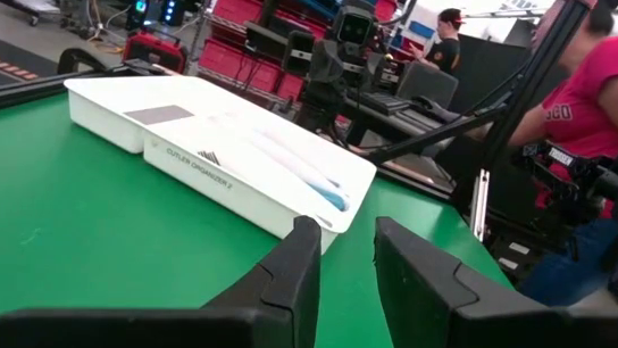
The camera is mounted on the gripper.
range to pixel <67, 155> (millimeters)	372
estimated 3D distance, pixel <81, 94> to pixel <67, 155> (millimeters)	90
farthest of pixel <343, 68> and pixel <81, 94>	pixel <343, 68>
